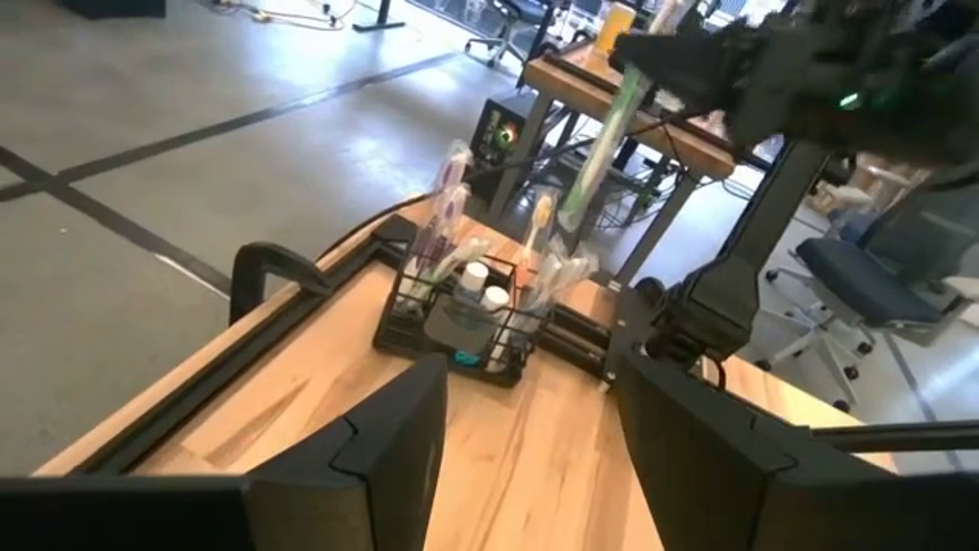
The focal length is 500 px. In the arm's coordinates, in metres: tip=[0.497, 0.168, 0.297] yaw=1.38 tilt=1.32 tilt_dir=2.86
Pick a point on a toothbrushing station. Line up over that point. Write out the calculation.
Toothbrushing station: at (465, 312)
Going straight down, the gripper lands: below the picture
Gap right in the picture ≈ 0.033 m
Gap up in the picture ≈ 0.272 m
Picture right, in the arm's axes = (cos(yaw), sin(yaw)) = (cos(1.38), sin(1.38)) = (0.190, 0.982)
Picture up, in the arm's axes = (-sin(yaw), cos(yaw)) = (-0.982, 0.190)
Move = gap right * picture right + gap up * picture up = 0.033 * (0.190, 0.982) + 0.272 * (-0.982, 0.190) = (-0.261, 0.084) m
Goal = tip + move = (0.497, 0.168) + (-0.261, 0.084) = (0.236, 0.252) m
Distance to move = sqrt((-0.261)^2 + 0.084^2) = 0.274 m
Lined up before the move (within 0.02 m)? 0.274 >= 0.02, so no
